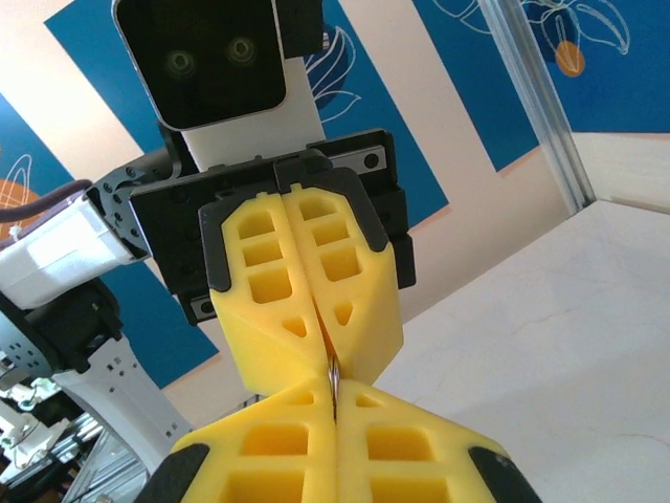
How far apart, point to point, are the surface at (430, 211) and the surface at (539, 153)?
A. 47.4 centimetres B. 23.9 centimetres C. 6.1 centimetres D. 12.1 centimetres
B
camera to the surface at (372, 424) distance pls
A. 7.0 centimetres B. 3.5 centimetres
A
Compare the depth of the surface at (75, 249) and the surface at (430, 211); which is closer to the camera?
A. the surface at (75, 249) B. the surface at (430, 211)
A
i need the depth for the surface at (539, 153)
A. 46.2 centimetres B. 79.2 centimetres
B
